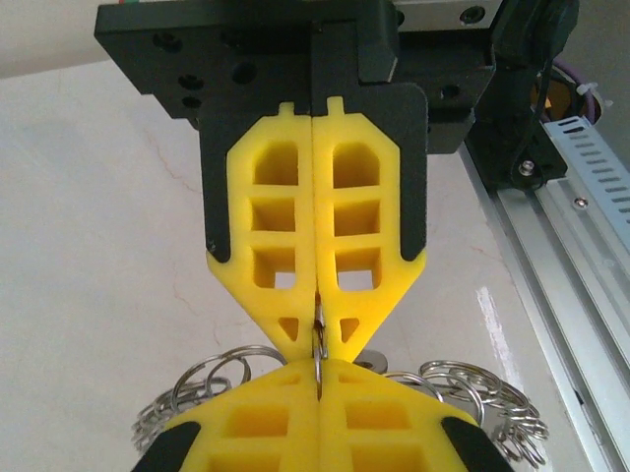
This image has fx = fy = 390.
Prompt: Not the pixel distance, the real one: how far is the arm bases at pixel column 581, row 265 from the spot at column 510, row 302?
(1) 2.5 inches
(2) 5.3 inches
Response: 1

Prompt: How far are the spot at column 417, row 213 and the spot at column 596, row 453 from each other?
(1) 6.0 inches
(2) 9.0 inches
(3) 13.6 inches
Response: 2

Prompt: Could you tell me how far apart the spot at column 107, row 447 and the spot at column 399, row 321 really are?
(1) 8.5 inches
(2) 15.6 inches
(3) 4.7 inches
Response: 1

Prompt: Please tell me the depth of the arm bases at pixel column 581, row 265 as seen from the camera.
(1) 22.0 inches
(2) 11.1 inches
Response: 2

